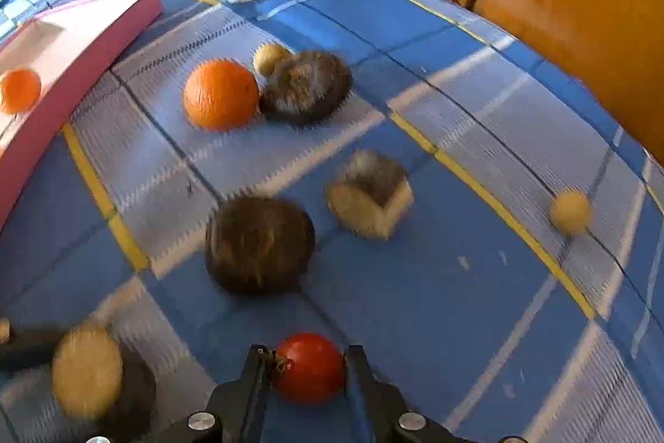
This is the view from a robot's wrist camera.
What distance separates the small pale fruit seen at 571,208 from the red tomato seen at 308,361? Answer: 0.160 m
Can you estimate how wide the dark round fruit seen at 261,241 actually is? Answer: 0.040 m
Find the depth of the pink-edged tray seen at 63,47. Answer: 0.220 m
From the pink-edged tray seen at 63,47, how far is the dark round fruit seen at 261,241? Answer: 0.304 m
